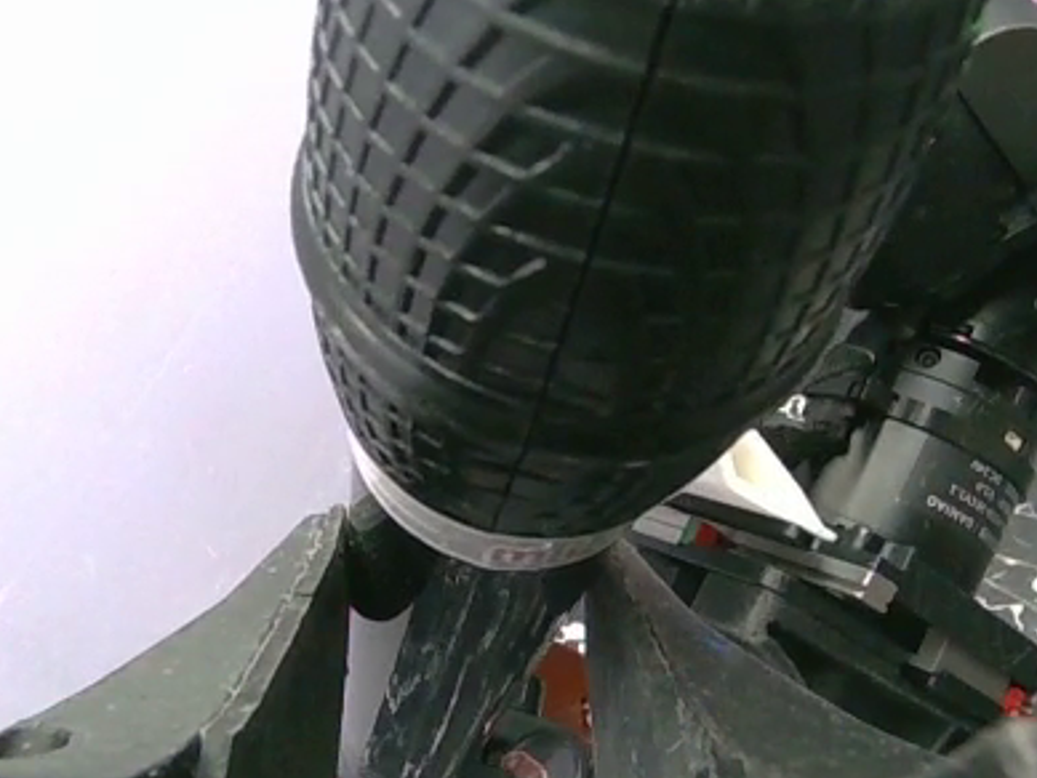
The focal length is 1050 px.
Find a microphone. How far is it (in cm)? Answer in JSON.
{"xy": [643, 25], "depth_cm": 5.9}
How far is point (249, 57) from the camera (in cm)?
62.4
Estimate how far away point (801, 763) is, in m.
0.068
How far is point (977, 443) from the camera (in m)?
0.251
